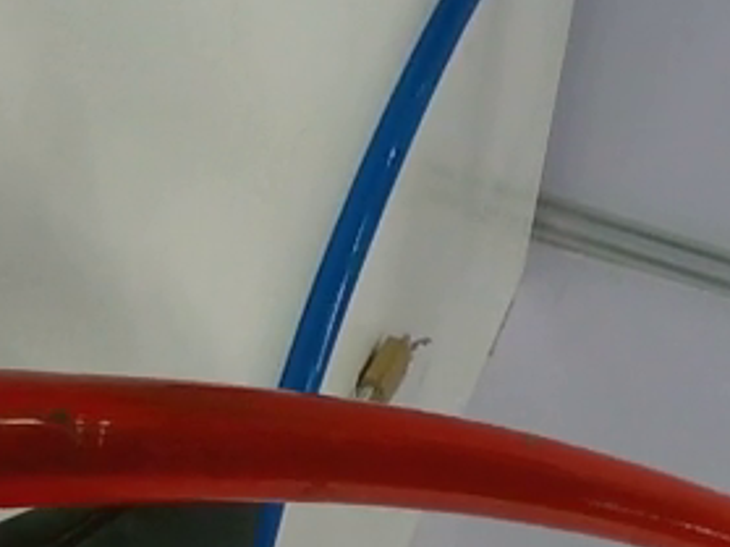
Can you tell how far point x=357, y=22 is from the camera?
It's about 12.0in away.
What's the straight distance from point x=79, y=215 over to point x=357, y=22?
Approximately 5.2in.
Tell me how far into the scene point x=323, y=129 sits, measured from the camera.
12.0in.
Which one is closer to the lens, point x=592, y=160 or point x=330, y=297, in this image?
Point x=330, y=297 is the nearer one.
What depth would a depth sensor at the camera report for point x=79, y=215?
Around 7.8in.
